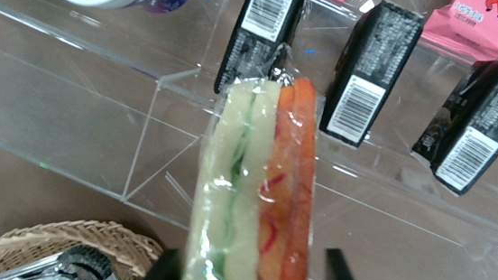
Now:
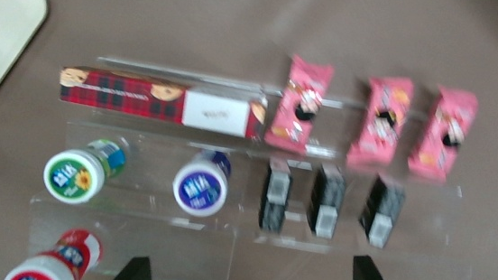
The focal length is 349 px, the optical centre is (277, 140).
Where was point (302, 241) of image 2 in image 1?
hidden
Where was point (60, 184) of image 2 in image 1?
out of view
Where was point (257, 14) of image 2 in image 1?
out of view
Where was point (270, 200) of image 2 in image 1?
[246, 30]
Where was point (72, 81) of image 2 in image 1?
out of view
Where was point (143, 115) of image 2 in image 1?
out of view
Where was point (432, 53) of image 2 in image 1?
out of view
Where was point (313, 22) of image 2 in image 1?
out of view
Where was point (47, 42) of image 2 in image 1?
out of view
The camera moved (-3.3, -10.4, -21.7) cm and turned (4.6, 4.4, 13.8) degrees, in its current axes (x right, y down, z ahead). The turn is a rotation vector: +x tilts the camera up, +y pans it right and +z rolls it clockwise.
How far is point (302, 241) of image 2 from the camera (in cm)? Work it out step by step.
Same point in image 1: hidden, so can't triangulate
Depth by eye ≈ 54.5 cm
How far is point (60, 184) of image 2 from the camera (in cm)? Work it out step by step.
Same point in image 1: out of view, so can't triangulate
Depth by eye ≈ 35.8 cm
